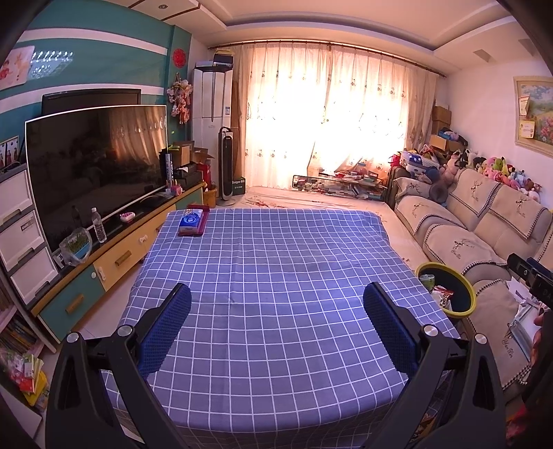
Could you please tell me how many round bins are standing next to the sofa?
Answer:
One bin
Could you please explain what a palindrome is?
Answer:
A palindrome is a word or phrase that reads the same forwards and backwards, such as "level".
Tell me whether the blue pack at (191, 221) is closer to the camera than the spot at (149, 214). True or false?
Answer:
true
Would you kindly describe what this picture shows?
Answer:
This is a living room with a large cloth-covered table in the middle, a television on a cabinet to the left, a sofa with stuffed toys along the right, and a bright curtained window at the back.
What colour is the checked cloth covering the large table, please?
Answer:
Blue with white lines
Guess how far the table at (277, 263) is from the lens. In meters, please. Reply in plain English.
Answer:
That's 0.45 m.
